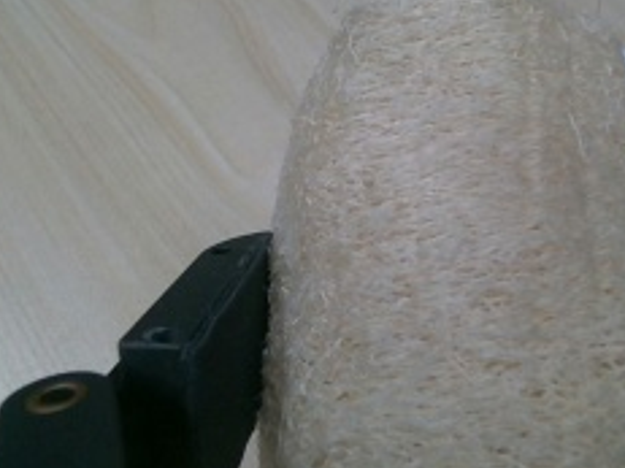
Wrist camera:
The beige loofah sponge @ [480, 298] is how far from the camera?
A: 0.070 m B: 0.107 m
A

Pixel [209, 315] and pixel [388, 28]: which of them is farther from the lens?
A: pixel [388, 28] B: pixel [209, 315]
A

Depth of pixel [526, 44] from the viewer?
A: 0.143 m B: 0.088 m
B

which is nearer, pixel [312, 350] or pixel [166, 9]
A: pixel [312, 350] B: pixel [166, 9]
A

Give me the depth of pixel [596, 201].
A: 0.076 m B: 0.136 m
A

How far away does pixel [480, 212] sit from the point where this was shot?
A: 0.051 m B: 0.110 m C: 0.075 m D: 0.035 m
C

